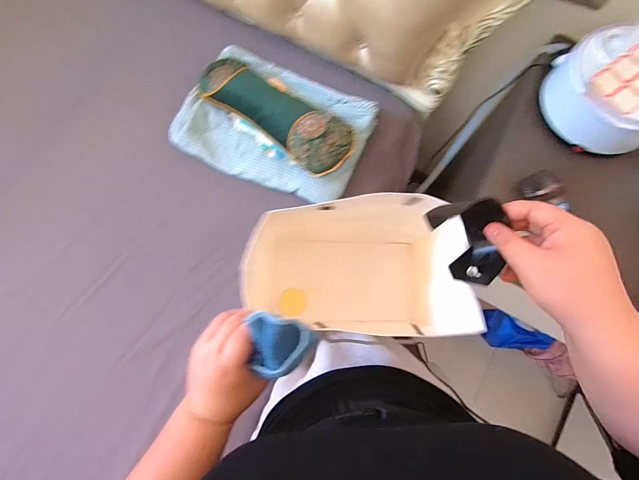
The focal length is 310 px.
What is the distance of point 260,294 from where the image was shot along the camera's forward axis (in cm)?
52.4

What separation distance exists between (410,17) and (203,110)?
52.0cm

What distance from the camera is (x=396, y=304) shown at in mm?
531

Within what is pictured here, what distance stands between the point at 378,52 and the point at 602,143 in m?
0.480

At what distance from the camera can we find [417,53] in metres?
0.681

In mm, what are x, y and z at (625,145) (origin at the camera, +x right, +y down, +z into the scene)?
(533, -164, 534)

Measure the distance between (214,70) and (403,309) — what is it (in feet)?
2.371

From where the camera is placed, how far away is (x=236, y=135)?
79.3cm

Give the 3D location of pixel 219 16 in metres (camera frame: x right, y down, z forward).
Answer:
(-0.275, -0.613, 0.844)

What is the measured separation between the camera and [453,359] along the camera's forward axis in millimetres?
1257

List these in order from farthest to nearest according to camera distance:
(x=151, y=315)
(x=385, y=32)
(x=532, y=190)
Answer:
(x=151, y=315) → (x=385, y=32) → (x=532, y=190)

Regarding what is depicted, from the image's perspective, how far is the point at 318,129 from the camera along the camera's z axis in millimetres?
669

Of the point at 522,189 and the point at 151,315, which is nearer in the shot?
the point at 522,189

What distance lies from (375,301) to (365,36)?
0.575 meters

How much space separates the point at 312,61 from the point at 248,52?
7.04 inches

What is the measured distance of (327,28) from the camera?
708 millimetres

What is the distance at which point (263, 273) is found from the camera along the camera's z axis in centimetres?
52.6

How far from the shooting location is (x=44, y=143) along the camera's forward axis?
2.838 ft

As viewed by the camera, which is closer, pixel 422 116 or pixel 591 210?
pixel 591 210

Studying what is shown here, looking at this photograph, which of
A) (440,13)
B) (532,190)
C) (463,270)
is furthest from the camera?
(440,13)

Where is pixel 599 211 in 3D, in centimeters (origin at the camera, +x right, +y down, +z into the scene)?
(59.9, -6.1, 65.6)

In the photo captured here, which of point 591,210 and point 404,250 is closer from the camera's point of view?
point 404,250

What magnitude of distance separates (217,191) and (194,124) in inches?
7.06
